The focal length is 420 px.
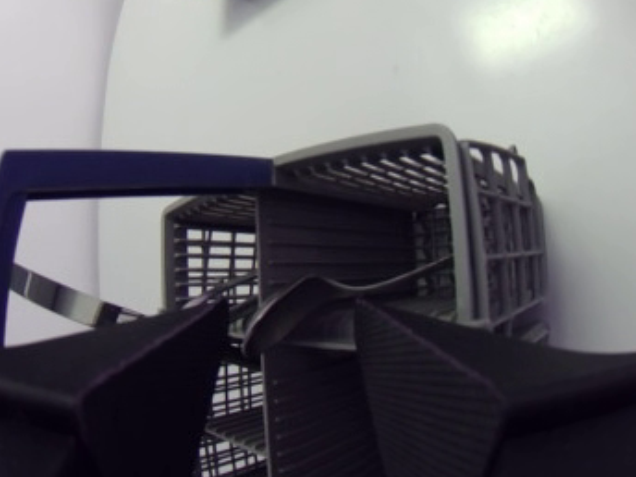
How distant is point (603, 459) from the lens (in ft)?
0.120

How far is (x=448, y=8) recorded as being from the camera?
218 millimetres

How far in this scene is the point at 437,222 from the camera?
21.8cm

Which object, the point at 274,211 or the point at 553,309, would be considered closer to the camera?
the point at 274,211

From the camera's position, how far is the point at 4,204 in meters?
0.077

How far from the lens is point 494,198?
0.112m

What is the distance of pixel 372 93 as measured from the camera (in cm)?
25.7

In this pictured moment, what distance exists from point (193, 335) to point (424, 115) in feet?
0.643

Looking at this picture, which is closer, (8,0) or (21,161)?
(21,161)

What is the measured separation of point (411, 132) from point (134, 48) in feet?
1.970

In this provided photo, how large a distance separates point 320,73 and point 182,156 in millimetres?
202

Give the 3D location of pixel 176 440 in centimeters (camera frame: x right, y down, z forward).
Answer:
(-2.7, 4.1, 7.3)

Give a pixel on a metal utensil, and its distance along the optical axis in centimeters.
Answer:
(298,309), 14.2 centimeters

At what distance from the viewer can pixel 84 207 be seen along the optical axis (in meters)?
0.605

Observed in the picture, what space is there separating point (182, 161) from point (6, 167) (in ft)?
0.166

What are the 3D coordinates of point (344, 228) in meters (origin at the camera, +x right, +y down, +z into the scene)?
(0.011, -0.004, 0.177)

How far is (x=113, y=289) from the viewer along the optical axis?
1.766 feet

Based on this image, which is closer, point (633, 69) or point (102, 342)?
point (102, 342)
